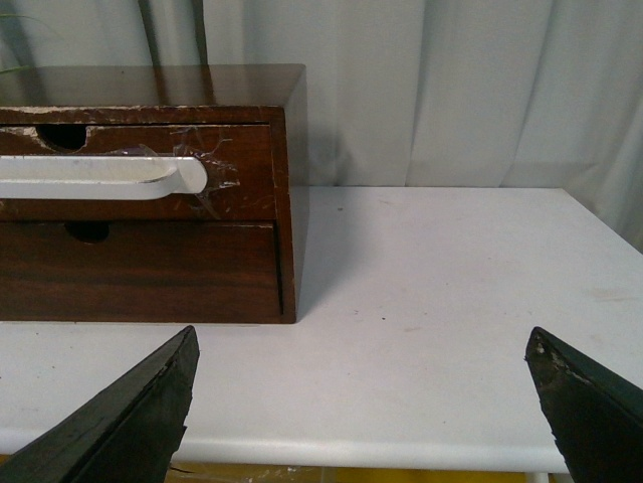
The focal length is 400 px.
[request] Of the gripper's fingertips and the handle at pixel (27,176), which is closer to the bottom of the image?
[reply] The gripper's fingertips.
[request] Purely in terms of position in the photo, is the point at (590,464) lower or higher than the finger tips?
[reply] Lower.
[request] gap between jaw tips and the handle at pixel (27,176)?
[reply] 12.3 inches.
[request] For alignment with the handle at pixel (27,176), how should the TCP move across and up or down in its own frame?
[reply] Left 9.1 inches, down 1.4 inches.
